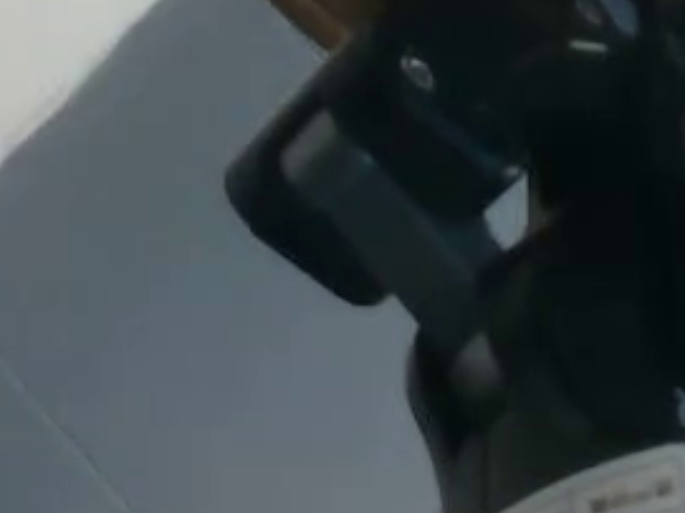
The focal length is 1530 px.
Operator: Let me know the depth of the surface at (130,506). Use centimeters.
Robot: approximately 143.2 centimeters
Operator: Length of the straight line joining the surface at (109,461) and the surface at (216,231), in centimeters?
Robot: approximately 23.3 centimeters
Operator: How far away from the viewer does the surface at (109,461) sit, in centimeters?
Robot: approximately 143.6 centimeters
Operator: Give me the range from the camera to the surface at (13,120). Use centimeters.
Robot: approximately 75.1 centimeters
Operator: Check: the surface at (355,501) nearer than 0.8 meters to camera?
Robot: no
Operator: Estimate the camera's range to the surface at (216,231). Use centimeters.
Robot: approximately 141.6 centimeters
